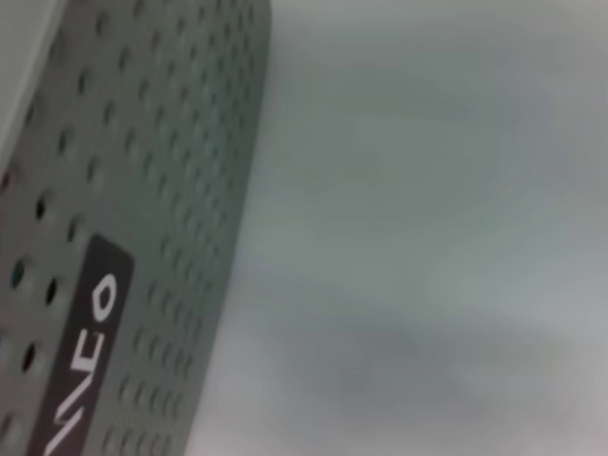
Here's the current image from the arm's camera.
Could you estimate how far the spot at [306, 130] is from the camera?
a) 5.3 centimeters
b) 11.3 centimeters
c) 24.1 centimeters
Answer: c)
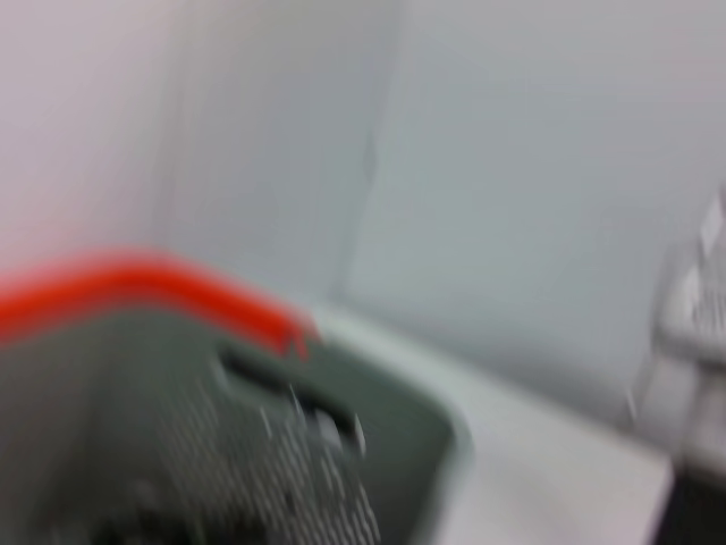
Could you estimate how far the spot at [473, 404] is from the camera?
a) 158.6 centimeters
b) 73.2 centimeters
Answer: b)
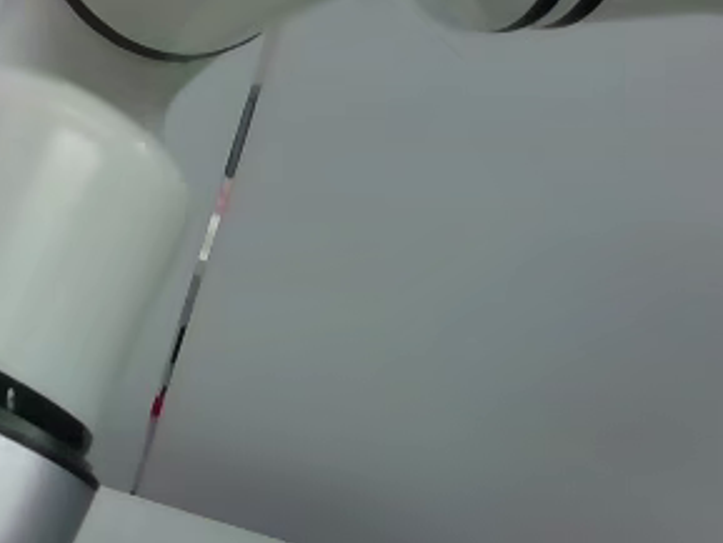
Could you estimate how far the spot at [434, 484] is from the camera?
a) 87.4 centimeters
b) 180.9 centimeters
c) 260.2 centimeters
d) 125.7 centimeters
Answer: a)
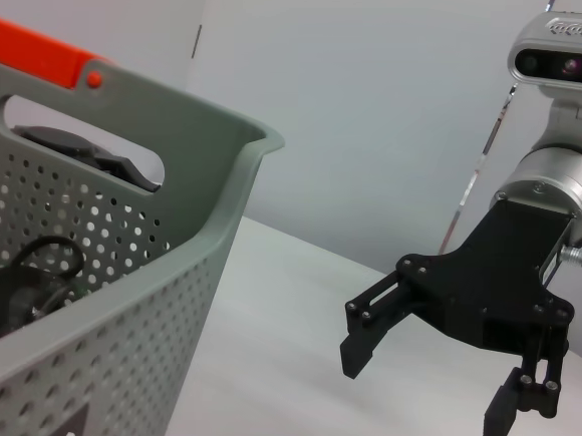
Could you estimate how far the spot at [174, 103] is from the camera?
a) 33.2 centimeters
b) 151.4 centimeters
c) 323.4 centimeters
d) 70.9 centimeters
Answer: a)
